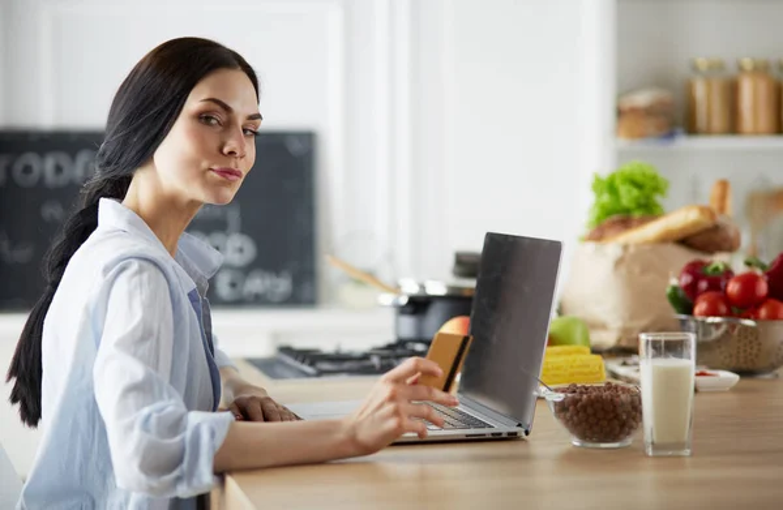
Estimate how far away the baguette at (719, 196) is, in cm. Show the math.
Opposite edges: (720, 178), (719, 214)
Real span ≈ 10.0 cm
Span in pixels = √((720 - 719)² + (214 - 178)²) = 36 px
Focal length ≈ 1150 px
Distance from the camera = focal length · real span / span in pixels = 1150 · 10.0 / 36 = 319.4 cm
